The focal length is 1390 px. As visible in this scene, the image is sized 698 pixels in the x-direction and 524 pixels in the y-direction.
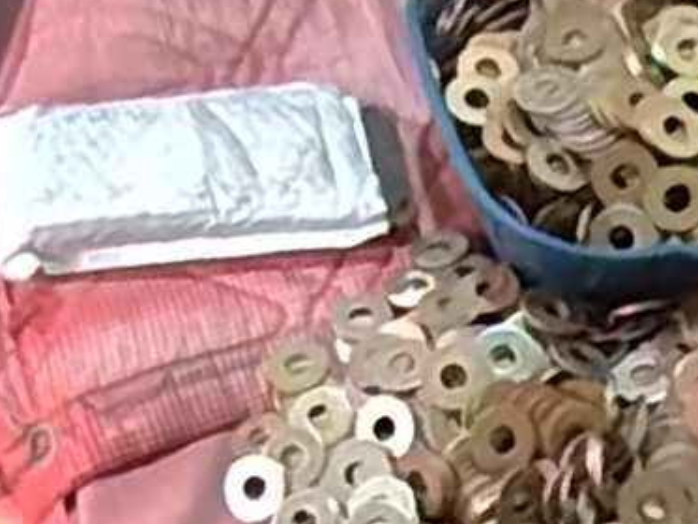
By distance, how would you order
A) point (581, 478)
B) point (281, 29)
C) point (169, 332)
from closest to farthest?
1. point (581, 478)
2. point (169, 332)
3. point (281, 29)

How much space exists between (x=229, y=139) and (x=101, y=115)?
0.059 metres

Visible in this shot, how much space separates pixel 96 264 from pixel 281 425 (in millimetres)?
105

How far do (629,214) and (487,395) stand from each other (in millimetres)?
90

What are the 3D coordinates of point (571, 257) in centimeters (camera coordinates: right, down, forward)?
(8.4, -0.2, 53.0)

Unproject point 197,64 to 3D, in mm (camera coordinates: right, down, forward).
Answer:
(-71, -92, 649)

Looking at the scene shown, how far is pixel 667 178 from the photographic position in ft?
1.756

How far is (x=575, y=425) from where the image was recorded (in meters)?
0.511

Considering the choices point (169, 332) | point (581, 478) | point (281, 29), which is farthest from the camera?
point (281, 29)

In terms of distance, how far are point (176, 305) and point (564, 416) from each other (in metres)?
0.163

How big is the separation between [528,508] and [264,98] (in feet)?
0.757

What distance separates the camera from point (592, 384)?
513 mm

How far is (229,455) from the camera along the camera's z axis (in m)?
0.533

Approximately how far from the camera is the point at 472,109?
0.554 metres

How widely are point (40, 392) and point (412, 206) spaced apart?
173mm

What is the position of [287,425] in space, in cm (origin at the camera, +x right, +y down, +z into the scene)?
(-2.4, 6.3, 53.4)

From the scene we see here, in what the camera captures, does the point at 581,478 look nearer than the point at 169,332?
Yes

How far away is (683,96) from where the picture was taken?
55.0cm

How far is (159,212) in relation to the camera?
0.571 m

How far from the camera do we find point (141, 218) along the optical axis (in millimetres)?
568

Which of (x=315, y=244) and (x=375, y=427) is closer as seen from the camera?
(x=375, y=427)

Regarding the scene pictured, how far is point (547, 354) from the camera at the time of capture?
1.710 feet
